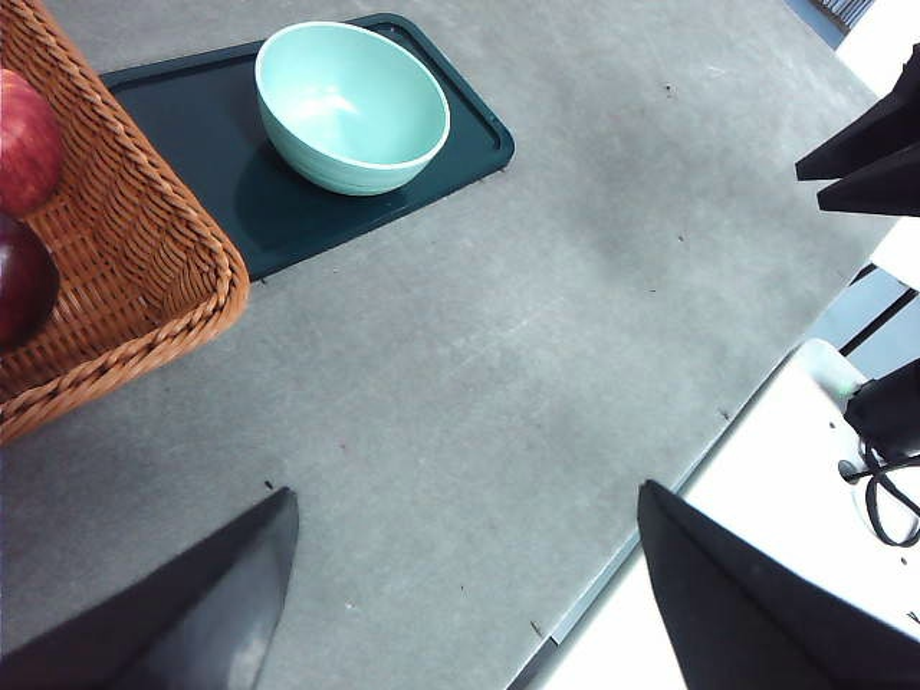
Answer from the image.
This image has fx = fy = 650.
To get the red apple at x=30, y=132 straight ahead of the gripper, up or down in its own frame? up
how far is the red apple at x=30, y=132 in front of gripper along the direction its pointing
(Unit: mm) 206
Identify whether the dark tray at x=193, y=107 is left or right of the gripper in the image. left
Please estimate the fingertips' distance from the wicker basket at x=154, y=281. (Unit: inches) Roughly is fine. 11
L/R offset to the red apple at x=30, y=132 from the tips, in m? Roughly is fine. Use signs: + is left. 0.20
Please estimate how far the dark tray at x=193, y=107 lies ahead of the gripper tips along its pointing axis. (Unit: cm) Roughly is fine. 35
